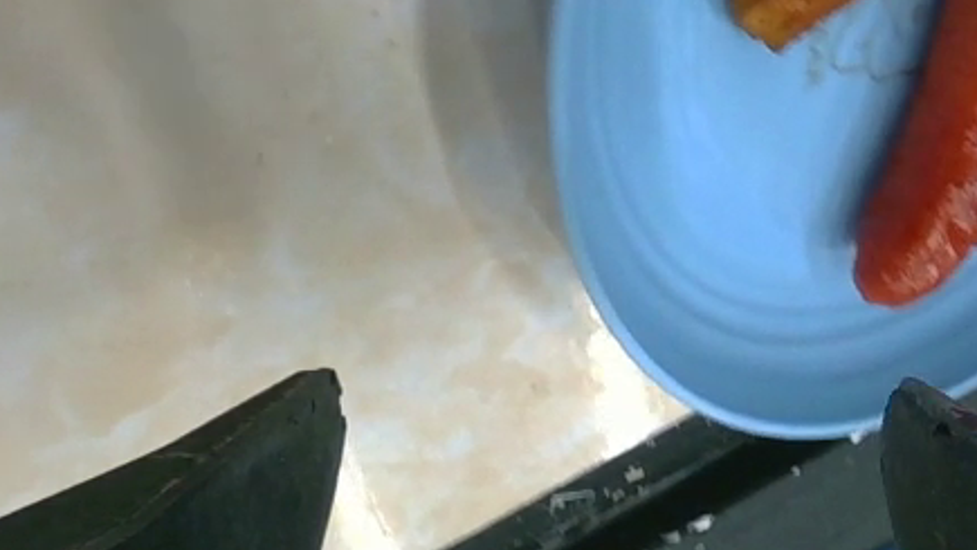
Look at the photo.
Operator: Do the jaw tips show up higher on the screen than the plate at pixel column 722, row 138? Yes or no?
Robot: no
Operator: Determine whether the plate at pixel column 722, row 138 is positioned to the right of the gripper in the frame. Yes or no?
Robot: yes
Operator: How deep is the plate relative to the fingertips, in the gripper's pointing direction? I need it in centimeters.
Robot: ~7.8 cm
